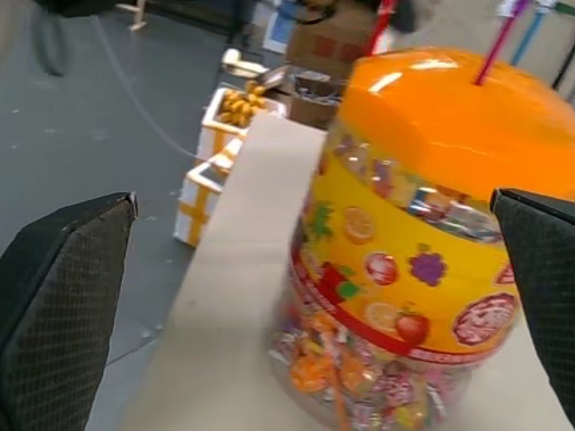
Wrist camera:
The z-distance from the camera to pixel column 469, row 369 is 29.5 cm.
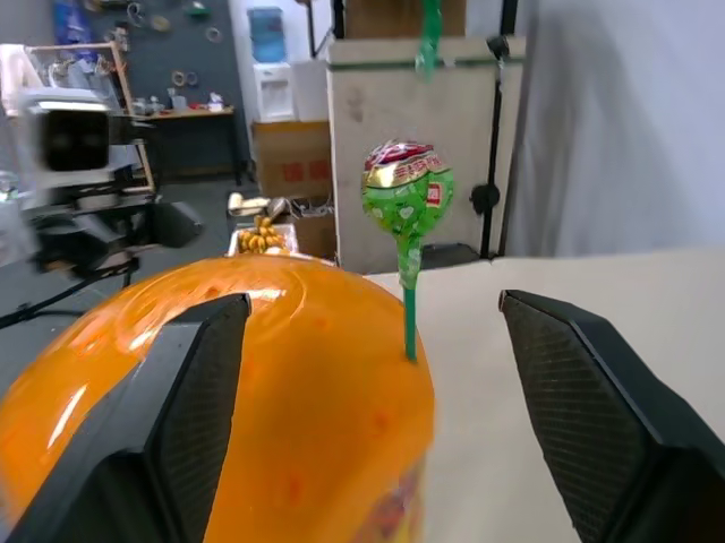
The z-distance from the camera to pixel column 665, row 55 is 82.0 cm.
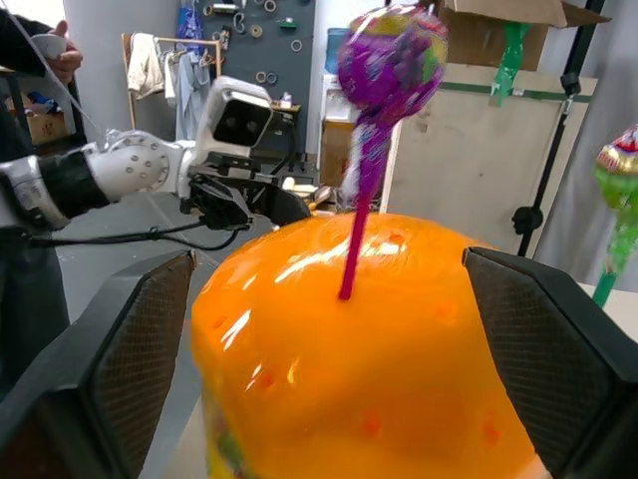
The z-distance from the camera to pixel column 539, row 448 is 7.1 cm.
